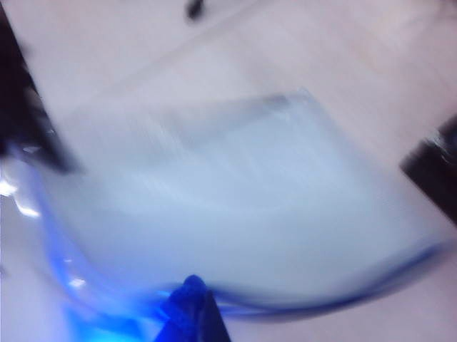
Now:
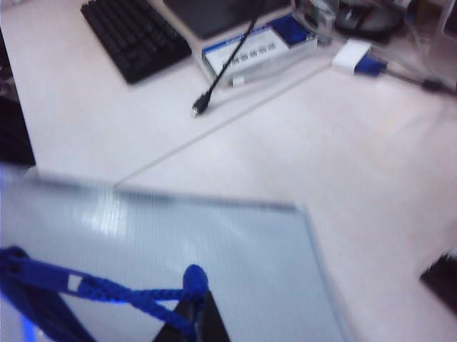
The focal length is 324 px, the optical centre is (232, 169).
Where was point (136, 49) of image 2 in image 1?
out of view
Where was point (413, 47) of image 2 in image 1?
out of view
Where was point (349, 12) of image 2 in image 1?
out of view
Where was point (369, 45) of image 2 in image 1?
out of view
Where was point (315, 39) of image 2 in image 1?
out of view
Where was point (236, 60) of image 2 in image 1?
out of view
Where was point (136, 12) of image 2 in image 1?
out of view
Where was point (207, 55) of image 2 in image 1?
out of view
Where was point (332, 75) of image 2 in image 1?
out of view
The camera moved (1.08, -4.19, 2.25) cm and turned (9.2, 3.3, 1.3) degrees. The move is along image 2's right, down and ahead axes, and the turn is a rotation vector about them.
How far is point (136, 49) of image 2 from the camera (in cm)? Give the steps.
Match in image 1: out of view, so can't triangulate
Depth by eye ≈ 59.8 cm
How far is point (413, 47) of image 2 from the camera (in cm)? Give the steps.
Match in image 1: out of view, so can't triangulate
Depth by eye ≈ 51.6 cm
